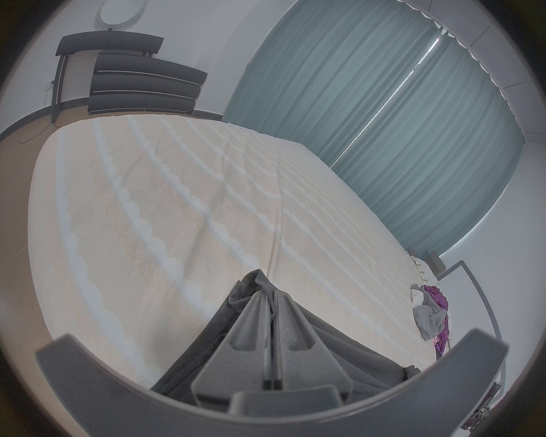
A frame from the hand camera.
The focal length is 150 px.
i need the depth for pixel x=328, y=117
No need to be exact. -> 129 cm
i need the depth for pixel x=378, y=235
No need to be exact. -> 67 cm
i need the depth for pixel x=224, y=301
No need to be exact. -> 13 cm
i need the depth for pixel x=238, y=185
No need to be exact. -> 27 cm
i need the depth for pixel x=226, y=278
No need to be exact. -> 15 cm
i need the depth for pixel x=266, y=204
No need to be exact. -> 28 cm
